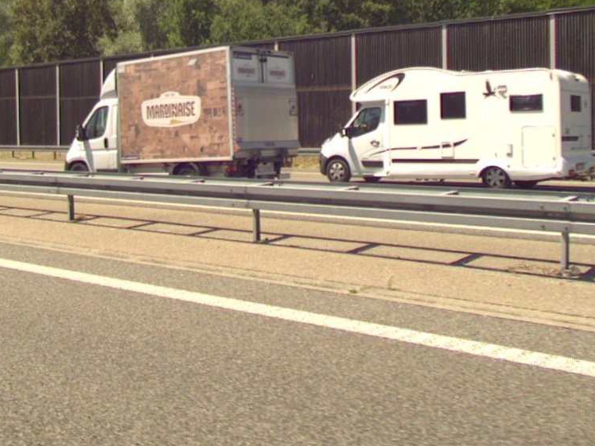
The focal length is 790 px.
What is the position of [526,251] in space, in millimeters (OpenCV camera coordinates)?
(2659, 304, 9754)

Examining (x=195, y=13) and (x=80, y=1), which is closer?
(x=195, y=13)

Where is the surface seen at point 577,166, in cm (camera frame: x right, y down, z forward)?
(597, -122, 1770)

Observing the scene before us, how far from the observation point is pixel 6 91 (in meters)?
47.1

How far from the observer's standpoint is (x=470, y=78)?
18841 millimetres

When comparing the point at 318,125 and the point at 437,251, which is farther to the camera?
the point at 318,125

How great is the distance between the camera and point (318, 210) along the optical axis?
9555 millimetres

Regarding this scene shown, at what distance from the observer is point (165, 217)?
13.3 metres

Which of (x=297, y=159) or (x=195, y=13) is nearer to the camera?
(x=297, y=159)

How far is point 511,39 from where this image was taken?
93.4 feet

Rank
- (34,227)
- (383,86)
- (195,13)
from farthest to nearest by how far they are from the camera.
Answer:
(195,13)
(383,86)
(34,227)

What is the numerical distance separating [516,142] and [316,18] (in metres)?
25.9

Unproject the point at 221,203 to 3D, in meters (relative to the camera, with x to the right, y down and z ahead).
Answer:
(-1.01, -0.25, 10.42)

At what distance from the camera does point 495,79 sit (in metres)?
18.5

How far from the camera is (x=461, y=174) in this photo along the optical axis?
63.1 ft

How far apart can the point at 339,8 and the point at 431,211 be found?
38194 millimetres

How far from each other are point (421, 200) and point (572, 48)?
21.0m

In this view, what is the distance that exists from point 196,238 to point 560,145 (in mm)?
9892

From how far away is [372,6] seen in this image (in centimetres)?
4435

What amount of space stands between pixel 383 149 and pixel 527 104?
6054mm

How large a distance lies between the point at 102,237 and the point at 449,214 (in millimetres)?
5254

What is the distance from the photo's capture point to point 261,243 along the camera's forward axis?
1061 cm

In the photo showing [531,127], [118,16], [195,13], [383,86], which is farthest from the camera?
[118,16]
